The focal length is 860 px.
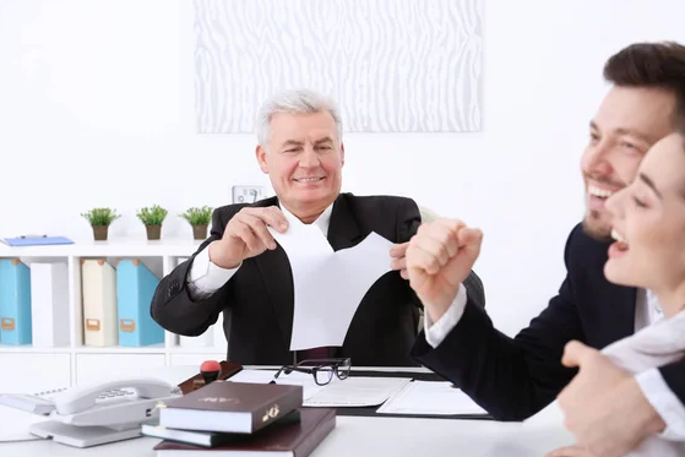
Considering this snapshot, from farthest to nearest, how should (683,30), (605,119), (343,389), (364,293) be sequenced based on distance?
1. (683,30)
2. (364,293)
3. (343,389)
4. (605,119)

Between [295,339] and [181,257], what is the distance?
153 centimetres

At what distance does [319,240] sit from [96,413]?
34.4 inches

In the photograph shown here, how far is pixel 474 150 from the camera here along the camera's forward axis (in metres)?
3.69

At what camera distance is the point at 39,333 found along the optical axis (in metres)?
3.60

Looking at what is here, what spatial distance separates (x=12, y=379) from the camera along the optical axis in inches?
142

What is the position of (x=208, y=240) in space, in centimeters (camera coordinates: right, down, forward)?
(-37, 3, 241)

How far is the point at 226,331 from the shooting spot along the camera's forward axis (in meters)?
2.37

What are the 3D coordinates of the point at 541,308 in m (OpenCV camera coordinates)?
(0.85, 0.34, 3.69)

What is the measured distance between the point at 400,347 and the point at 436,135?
1591mm

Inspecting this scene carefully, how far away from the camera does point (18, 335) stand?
3.62 meters

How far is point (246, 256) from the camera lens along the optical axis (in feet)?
7.08

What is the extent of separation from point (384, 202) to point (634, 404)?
1.51 meters

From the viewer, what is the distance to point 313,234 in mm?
2220

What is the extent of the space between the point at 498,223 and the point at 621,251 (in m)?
2.56

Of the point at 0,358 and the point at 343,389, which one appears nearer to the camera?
the point at 343,389

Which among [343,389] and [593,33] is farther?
[593,33]

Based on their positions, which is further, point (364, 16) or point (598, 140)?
point (364, 16)

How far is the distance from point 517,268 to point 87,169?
1974mm

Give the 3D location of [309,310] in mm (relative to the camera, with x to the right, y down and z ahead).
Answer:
(-84, 208, 2174)

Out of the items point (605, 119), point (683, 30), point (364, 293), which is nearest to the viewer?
point (605, 119)

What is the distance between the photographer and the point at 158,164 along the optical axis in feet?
12.7

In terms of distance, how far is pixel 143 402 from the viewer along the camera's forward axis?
153 cm
